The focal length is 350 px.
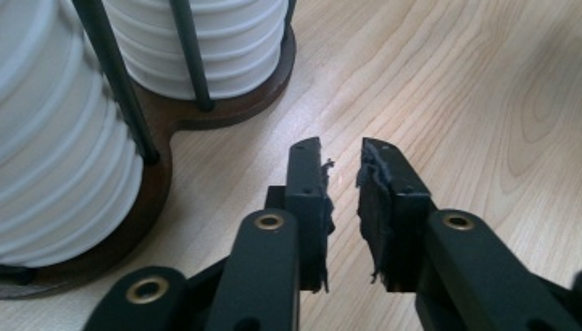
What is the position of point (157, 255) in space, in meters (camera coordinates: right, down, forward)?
(-0.059, 0.040, 0.157)

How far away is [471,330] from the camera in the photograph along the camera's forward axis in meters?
0.054

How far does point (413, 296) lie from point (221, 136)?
124 mm

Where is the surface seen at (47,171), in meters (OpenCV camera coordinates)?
(-0.067, 0.002, 0.098)

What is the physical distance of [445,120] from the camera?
21.1 cm

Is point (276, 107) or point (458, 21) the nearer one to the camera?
point (276, 107)

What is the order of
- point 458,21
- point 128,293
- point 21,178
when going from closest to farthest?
point 128,293 → point 21,178 → point 458,21

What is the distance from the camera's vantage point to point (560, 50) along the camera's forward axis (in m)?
0.254

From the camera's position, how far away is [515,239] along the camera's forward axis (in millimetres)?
185

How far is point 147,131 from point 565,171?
0.778 ft

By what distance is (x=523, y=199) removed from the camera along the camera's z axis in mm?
196

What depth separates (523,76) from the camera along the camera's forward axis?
237 millimetres

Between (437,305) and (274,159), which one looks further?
(274,159)

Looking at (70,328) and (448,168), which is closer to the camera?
(70,328)

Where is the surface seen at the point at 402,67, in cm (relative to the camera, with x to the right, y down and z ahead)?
(7.3, -6.4, 22.4)

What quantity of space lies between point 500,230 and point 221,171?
0.502ft

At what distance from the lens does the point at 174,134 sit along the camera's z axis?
7.16 inches

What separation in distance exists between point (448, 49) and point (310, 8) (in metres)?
0.100

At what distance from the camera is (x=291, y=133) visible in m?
0.192

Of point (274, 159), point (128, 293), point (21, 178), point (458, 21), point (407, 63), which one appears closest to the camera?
point (128, 293)

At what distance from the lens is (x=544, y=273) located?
17.9 centimetres

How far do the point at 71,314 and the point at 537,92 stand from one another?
29.4 cm

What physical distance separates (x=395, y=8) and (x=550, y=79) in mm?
121
